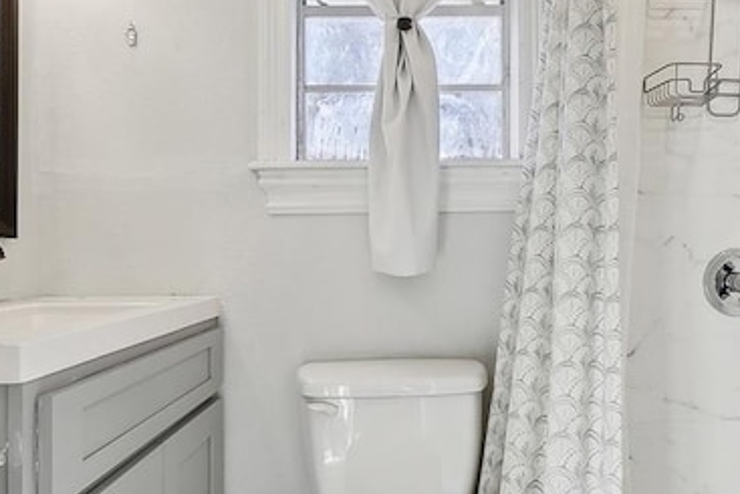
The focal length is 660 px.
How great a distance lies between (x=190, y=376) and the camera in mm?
1515

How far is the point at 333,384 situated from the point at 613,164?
779 mm

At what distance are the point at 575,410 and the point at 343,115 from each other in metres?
0.99

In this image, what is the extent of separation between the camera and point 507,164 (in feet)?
5.61

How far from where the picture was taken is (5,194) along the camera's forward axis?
5.28 ft

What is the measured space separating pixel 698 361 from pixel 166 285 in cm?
142

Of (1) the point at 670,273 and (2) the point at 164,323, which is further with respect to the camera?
(1) the point at 670,273

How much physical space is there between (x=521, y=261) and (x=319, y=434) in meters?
0.62

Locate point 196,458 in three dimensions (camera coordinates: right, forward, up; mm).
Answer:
(-398, 1544, -488)

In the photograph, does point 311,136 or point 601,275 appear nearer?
point 601,275

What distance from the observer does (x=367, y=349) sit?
176 cm

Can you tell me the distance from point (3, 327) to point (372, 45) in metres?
1.19

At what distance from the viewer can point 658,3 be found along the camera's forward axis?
5.56ft

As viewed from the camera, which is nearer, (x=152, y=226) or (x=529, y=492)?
(x=529, y=492)

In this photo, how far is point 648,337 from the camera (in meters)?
1.72

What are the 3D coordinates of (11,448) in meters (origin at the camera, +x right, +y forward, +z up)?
(-0.49, 0.92, -0.27)

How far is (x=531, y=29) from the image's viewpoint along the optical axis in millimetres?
1759

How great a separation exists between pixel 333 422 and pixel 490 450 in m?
0.38

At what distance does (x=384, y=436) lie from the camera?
152 cm

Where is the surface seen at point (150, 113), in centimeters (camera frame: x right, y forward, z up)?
(-58, 178, 35)

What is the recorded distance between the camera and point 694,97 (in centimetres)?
168
